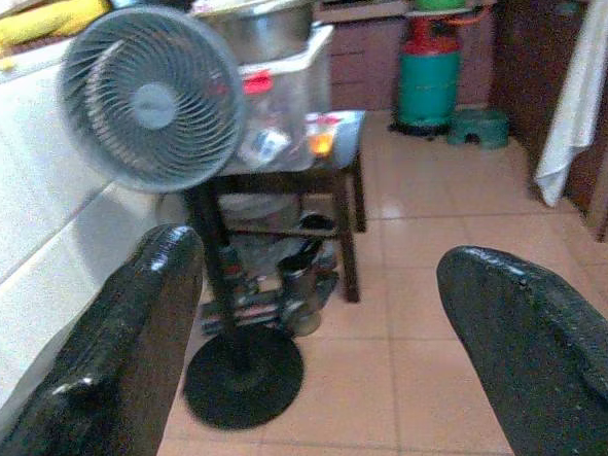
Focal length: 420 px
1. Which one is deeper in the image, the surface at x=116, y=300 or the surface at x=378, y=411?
The farther one is the surface at x=378, y=411.
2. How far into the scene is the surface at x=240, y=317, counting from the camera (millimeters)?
I'd estimate 1124 mm.
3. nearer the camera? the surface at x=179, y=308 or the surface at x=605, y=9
That's the surface at x=179, y=308.
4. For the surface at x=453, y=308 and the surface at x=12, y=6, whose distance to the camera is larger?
The surface at x=12, y=6.
